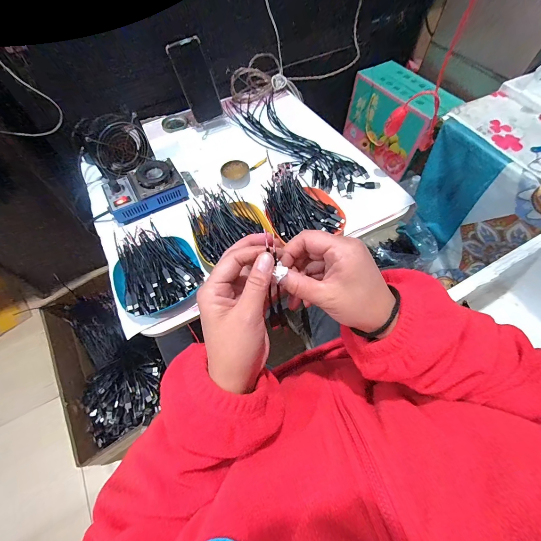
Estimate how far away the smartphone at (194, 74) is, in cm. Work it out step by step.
Edge pixels: (180, 39), (211, 121)
True span parallel to the image plane ~ 21.1 cm
Apparent span = sqrt((211 - 180)**2 + (121 - 39)**2) = 88 px
Focal length ~ 280 px
Depth = focal length * true span / apparent span = 280 * 21.1 / 88 = 67.1 cm
